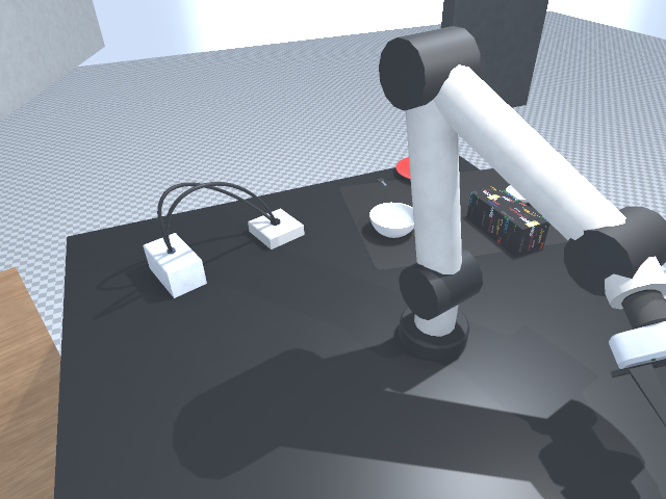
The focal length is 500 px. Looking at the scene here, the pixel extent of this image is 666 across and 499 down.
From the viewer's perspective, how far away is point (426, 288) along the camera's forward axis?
30.80 inches

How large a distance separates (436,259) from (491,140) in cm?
20.6

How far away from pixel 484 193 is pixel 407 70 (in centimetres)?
59.3

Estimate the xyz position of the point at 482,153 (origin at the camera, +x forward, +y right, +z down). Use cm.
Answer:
(67.1, 20.2, -13.0)

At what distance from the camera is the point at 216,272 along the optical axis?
1.064 m

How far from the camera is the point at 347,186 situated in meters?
1.360

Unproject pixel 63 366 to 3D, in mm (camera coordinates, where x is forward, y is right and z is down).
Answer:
(861, -467, 203)

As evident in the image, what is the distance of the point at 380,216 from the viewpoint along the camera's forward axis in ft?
3.920

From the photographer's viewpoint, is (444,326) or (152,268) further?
(152,268)

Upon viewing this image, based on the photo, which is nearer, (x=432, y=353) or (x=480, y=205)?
(x=432, y=353)

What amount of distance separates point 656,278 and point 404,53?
1.376 ft

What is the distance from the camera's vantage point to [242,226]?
1210 millimetres

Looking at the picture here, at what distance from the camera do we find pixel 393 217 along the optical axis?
1.202 meters

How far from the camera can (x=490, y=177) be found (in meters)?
1.389

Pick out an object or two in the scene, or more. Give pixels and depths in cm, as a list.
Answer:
- bowl [392, 219]: 120.2 cm
- box [508, 220]: 108.0 cm

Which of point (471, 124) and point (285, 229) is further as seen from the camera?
point (285, 229)

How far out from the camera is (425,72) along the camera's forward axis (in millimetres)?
622

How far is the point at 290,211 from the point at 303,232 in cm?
11.7
